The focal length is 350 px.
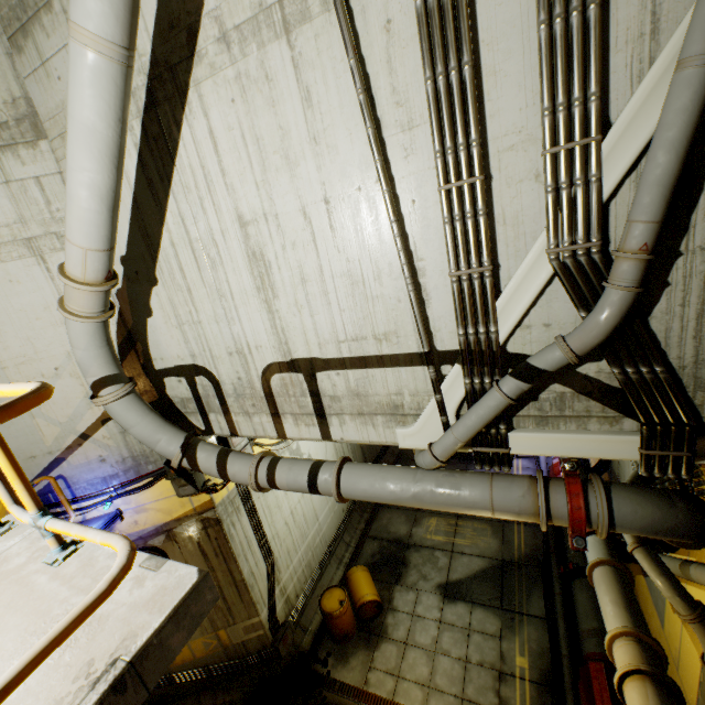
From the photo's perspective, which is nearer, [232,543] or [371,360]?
[371,360]

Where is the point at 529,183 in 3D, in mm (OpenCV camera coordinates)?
(1646, -1574, 3281)

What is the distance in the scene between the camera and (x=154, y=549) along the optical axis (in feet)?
24.5

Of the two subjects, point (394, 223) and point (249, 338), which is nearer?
point (394, 223)

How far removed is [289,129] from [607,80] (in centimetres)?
299

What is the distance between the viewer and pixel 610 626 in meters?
4.83

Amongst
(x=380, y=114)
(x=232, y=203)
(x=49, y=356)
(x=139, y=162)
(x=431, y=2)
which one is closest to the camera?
(x=431, y=2)

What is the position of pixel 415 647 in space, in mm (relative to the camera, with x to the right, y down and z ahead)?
(1621, 7543, 9023)

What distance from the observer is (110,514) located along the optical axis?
700cm

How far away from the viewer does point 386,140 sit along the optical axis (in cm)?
361

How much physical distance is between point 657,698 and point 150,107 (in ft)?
29.8

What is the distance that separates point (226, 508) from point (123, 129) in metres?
7.11

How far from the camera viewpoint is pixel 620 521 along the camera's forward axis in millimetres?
3525

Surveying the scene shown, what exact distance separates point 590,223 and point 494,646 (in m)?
10.2

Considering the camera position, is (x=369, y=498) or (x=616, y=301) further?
(x=369, y=498)

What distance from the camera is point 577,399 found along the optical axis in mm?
3811

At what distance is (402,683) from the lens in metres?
8.37

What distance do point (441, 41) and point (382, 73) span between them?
0.60 metres

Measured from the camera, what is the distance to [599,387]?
3.68 meters

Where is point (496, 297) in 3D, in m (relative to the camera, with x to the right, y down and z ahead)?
(1.53, -0.58, 3.75)

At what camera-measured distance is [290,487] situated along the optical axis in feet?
17.3

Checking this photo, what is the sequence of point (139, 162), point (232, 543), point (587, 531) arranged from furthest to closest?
point (232, 543), point (587, 531), point (139, 162)

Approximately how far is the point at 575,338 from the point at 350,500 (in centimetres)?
1157
